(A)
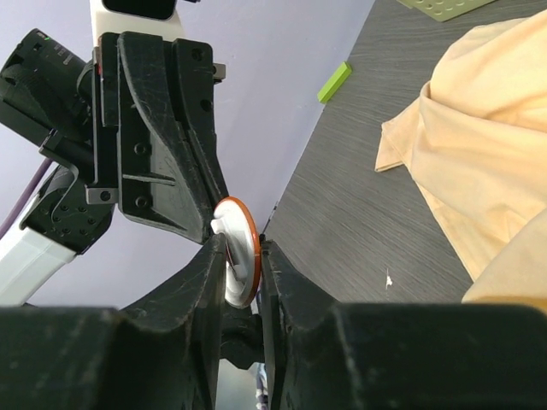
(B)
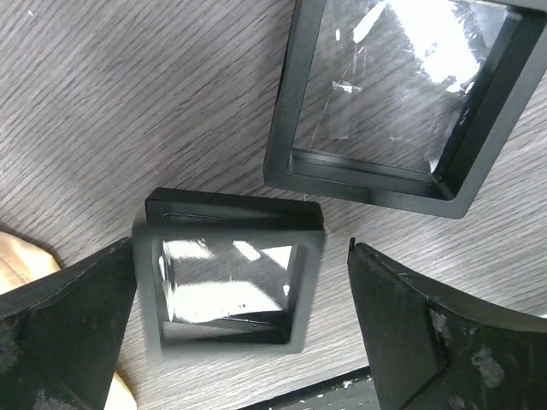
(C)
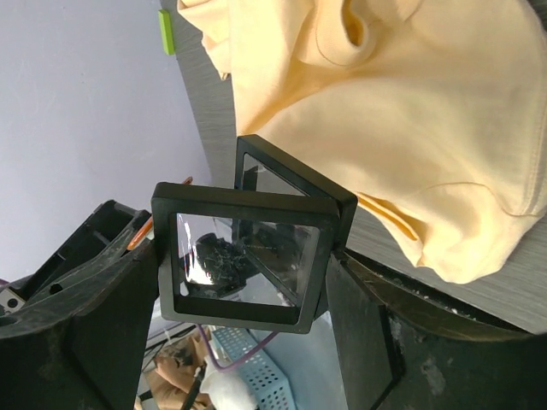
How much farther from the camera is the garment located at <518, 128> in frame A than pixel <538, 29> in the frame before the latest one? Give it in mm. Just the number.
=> 193
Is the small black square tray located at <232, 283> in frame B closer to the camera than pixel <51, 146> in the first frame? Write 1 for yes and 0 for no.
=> 1
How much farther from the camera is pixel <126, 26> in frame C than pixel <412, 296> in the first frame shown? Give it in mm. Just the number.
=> 302
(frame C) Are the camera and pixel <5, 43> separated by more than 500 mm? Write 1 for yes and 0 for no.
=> 1
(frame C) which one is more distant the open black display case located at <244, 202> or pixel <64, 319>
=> open black display case located at <244, 202>
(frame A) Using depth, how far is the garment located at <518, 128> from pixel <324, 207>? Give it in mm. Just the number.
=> 304
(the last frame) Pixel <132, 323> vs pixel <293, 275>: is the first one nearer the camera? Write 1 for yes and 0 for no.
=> 1
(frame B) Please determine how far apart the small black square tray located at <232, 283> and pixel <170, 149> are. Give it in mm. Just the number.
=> 59
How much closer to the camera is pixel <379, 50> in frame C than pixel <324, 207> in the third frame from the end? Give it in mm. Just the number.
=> 333
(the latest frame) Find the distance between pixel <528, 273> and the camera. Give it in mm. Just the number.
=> 241
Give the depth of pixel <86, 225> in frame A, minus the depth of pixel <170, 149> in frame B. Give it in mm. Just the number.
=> 155
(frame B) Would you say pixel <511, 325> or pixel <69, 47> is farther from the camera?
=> pixel <69, 47>
